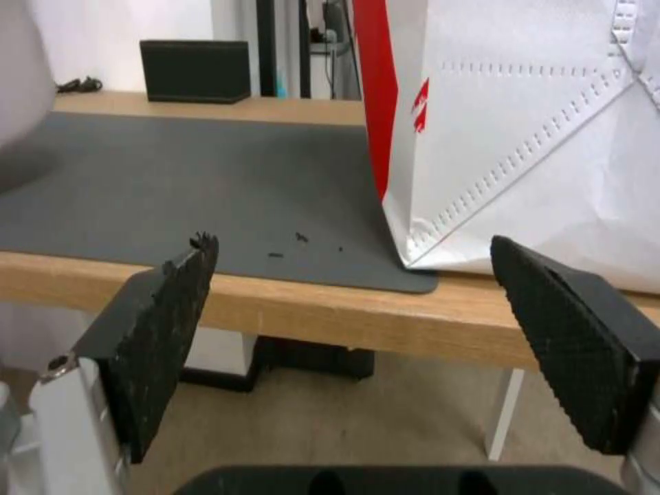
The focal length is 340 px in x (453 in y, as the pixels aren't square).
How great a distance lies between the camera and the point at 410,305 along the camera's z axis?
0.23 metres

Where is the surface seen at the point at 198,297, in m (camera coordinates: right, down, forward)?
(-0.043, 0.012, 0.108)

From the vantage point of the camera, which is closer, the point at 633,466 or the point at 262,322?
the point at 633,466

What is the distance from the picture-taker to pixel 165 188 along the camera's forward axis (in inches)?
14.74

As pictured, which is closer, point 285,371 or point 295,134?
point 295,134

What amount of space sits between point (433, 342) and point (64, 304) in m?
0.28

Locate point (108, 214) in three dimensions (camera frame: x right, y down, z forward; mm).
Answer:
(-218, -24, 325)

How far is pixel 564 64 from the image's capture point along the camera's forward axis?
0.603ft

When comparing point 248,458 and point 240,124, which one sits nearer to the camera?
point 240,124

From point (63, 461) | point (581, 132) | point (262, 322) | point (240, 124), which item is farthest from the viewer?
point (240, 124)

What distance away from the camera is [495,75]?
0.19 metres

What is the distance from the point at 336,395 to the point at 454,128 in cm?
112.4

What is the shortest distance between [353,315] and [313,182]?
18.4 centimetres

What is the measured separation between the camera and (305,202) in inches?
13.64

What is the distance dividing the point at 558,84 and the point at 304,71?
1.39m

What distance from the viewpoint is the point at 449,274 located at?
0.25 metres

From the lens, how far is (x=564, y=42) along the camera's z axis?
0.18 metres

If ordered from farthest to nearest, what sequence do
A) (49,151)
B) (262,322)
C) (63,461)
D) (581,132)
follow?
1. (49,151)
2. (262,322)
3. (581,132)
4. (63,461)

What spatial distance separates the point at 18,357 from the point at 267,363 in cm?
94.7

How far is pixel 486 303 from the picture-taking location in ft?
0.75

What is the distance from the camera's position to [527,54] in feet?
0.61

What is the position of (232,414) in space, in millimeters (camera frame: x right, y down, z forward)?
(-345, 437, 1165)

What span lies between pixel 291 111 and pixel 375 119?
48.9cm
